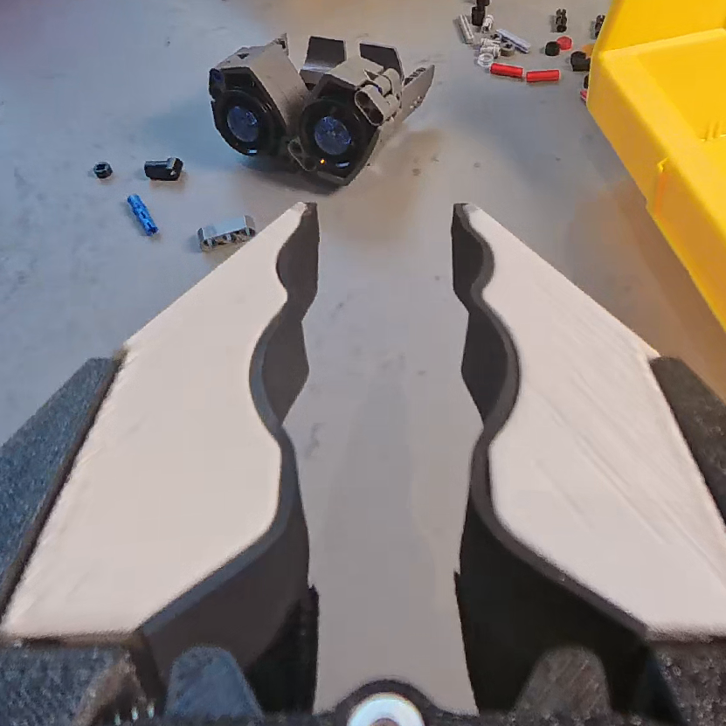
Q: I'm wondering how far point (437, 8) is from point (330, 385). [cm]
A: 24.8 centimeters.
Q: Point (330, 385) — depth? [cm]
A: 25.1 centimeters.
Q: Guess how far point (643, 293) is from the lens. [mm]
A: 255 millimeters.
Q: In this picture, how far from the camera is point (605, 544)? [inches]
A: 2.8 inches.
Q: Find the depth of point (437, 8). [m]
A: 0.374 meters.
